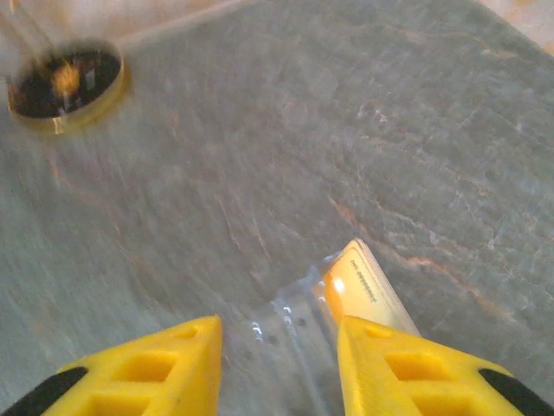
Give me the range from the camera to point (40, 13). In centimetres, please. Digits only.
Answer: 49.5
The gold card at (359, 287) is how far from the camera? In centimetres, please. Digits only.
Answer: 18.5
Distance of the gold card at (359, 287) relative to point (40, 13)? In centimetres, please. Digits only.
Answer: 60.1
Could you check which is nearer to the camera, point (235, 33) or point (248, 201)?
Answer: point (248, 201)
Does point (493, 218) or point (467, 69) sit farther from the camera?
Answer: point (467, 69)
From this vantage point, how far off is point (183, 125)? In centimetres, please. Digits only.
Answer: 40.1
